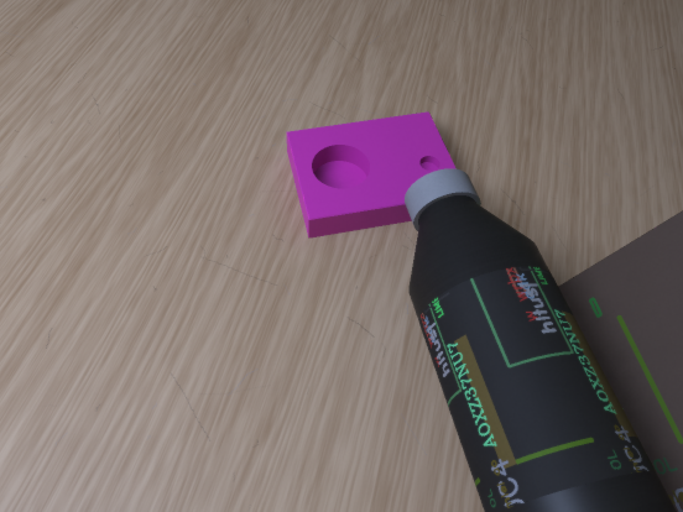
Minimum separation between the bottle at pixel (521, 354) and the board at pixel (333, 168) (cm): 0.4
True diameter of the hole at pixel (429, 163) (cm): 1.0
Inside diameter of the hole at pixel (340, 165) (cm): 2.8
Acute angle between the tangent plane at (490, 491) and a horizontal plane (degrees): 78
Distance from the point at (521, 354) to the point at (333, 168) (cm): 14.1
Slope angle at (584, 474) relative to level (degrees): 11
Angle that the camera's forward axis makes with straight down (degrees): 33
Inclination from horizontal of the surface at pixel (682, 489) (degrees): 60
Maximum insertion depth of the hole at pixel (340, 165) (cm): 1.2
